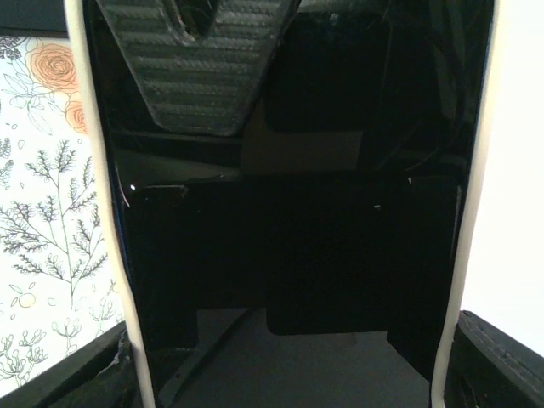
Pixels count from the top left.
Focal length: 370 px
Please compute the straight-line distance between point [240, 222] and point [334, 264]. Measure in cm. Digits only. 2.1
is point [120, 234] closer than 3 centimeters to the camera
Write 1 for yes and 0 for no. 0
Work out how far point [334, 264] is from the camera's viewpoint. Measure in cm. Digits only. 7.5
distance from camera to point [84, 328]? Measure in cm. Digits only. 25.6
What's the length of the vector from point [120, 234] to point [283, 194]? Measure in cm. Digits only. 3.4
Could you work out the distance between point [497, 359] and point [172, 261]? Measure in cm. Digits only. 6.6
